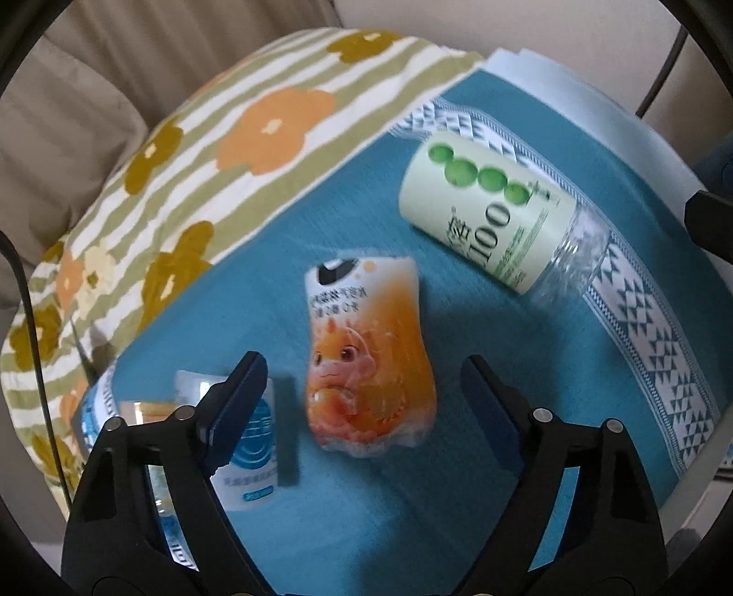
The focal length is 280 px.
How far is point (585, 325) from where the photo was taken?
0.136 metres

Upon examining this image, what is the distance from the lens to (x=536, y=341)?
14.1 cm

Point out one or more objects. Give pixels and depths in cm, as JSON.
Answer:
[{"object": "teal cloth", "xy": [412, 513], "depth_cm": 12.2}, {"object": "blue label", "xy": [252, 449], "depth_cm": 11.1}, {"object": "orange dragon-print cup", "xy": [366, 361], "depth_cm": 10.3}]

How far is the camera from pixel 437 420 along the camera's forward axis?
13.9 centimetres

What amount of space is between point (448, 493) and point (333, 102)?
2.085ft

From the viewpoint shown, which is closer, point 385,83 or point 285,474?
point 285,474

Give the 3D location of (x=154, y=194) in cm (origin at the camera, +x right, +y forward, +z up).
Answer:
(-53.4, 54.5, 22.2)

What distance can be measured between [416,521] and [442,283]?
0.148 meters

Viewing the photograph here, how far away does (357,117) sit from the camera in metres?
0.471

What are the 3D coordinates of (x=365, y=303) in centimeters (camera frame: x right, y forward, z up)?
(0.0, 11.2, -0.9)

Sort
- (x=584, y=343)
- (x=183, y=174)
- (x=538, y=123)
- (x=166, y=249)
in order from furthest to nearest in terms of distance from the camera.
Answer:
(x=183, y=174) > (x=166, y=249) > (x=538, y=123) > (x=584, y=343)

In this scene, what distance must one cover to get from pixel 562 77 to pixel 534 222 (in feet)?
0.702

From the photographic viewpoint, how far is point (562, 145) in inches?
7.00

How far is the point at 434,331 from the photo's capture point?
156 millimetres

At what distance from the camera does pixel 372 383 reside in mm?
100

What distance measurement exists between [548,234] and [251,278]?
186mm

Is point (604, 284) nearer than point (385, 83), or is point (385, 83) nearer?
point (604, 284)

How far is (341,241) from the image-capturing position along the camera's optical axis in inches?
7.39
